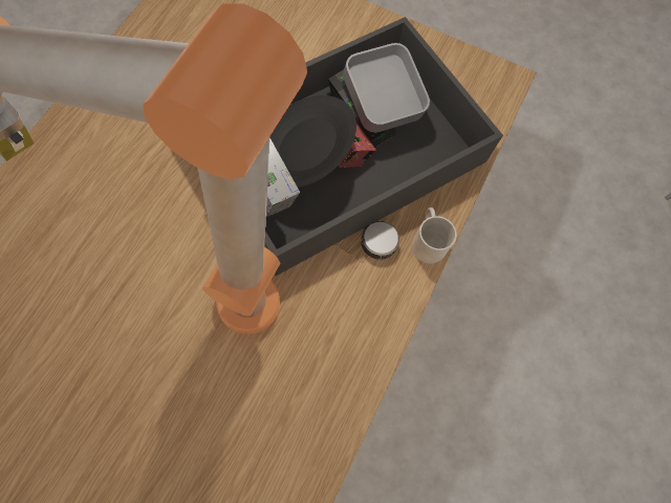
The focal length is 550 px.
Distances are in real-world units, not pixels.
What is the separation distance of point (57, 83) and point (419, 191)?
880 mm

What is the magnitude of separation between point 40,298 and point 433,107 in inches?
41.55

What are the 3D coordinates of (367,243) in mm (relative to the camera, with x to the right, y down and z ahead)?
(72, -18, 1246)

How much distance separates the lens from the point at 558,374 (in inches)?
73.06

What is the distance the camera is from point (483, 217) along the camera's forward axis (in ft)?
6.716

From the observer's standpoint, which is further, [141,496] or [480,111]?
[480,111]

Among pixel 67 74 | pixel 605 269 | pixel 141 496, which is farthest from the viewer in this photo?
pixel 605 269

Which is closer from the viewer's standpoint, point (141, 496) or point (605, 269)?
point (141, 496)

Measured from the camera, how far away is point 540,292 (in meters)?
1.956

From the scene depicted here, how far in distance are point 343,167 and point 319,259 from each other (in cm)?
22.8

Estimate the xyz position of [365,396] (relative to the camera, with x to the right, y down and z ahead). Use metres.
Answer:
(0.062, 0.305, 1.158)

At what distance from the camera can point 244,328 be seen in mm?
1154

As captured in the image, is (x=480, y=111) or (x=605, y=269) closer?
(x=480, y=111)

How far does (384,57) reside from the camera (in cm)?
134.3

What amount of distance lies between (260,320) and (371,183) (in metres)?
0.435

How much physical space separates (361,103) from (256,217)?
26.14 inches

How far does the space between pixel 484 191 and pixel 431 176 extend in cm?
91.2

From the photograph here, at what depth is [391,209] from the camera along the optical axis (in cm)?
128.8

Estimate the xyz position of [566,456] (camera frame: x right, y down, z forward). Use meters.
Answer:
(0.722, 0.642, 1.763)

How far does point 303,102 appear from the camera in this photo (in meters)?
1.311

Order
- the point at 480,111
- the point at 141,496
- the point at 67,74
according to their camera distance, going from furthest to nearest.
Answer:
the point at 480,111
the point at 141,496
the point at 67,74

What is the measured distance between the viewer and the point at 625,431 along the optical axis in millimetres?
1806

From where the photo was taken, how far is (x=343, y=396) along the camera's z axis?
1154 mm
